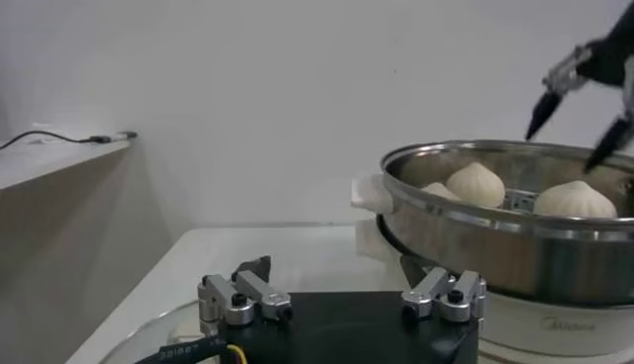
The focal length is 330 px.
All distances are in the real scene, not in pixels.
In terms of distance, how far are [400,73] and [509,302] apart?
48.2cm

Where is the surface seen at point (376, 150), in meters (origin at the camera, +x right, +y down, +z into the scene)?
(0.118, -0.071, 0.676)

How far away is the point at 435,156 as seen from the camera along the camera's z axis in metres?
0.458

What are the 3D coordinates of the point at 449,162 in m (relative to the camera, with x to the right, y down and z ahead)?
(0.183, -0.032, 0.461)

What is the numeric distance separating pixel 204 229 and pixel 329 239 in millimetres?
281

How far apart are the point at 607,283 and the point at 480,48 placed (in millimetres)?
503

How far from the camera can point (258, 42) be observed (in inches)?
24.64

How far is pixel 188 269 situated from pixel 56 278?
50.4cm

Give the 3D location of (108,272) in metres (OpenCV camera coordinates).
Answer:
(-0.528, 0.218, 0.804)

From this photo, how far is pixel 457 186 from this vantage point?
1.425ft

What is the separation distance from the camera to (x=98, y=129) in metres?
0.697

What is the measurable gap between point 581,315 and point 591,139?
0.568 meters

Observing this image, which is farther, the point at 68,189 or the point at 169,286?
the point at 68,189

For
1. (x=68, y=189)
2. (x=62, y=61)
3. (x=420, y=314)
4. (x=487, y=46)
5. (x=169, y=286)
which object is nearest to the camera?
(x=420, y=314)

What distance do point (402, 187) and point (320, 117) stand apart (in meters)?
0.386

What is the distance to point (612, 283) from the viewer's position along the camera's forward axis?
232 millimetres

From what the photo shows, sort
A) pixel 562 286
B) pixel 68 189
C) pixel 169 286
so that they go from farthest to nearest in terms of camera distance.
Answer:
pixel 68 189
pixel 169 286
pixel 562 286

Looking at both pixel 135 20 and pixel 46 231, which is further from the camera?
pixel 46 231

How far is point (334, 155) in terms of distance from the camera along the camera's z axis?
68.4 centimetres

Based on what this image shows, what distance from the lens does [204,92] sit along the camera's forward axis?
0.661 metres

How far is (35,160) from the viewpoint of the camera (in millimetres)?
528

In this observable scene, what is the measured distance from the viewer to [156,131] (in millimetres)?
691

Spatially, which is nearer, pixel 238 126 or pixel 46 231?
pixel 238 126
